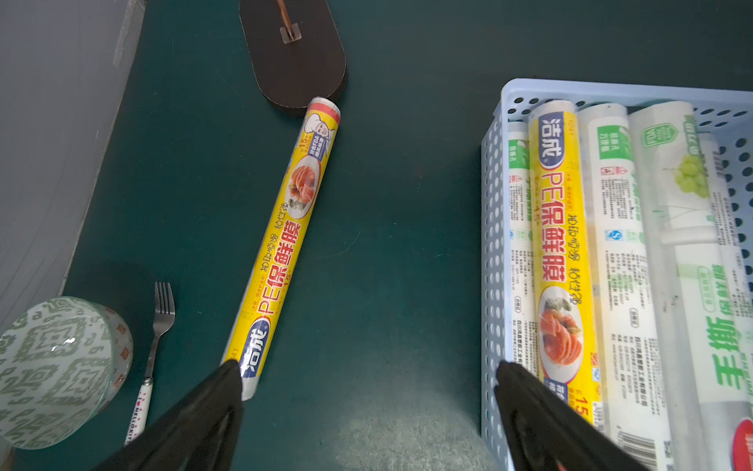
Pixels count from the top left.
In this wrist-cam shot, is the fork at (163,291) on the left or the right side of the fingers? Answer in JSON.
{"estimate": "left"}
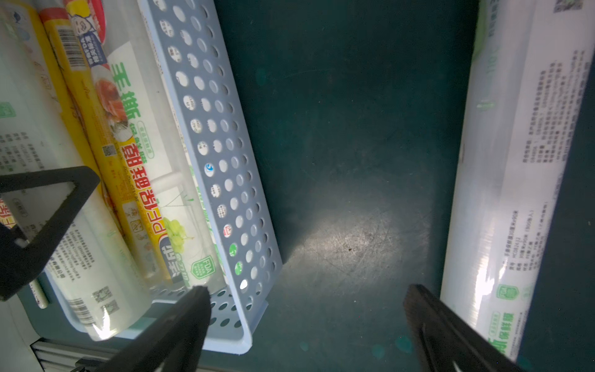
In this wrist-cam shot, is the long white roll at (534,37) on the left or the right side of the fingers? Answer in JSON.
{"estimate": "right"}
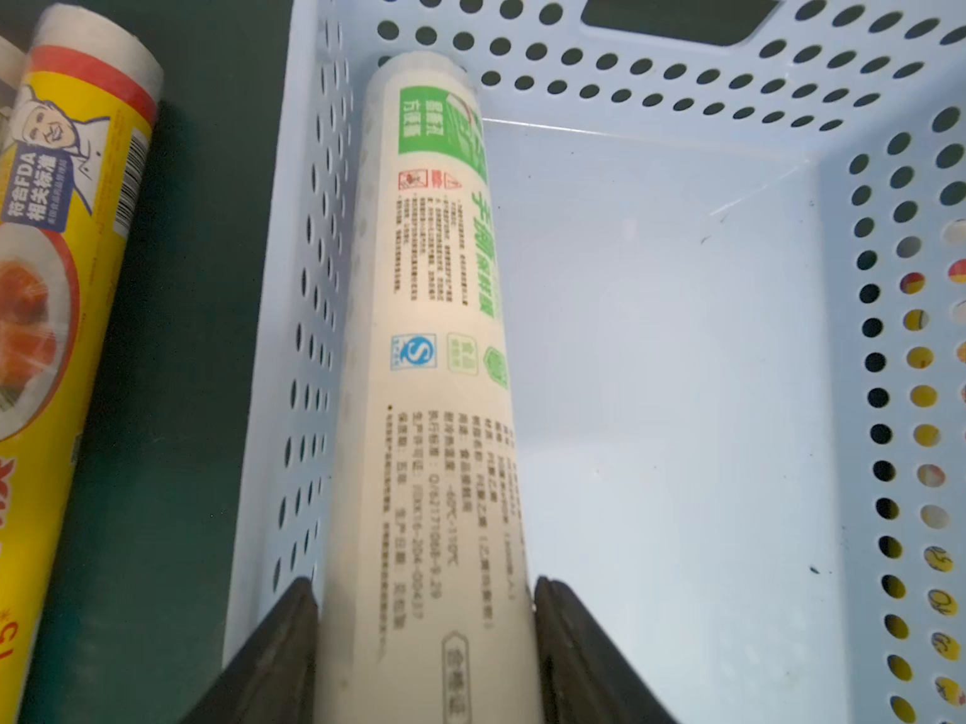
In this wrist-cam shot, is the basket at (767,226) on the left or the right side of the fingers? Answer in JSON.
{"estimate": "right"}
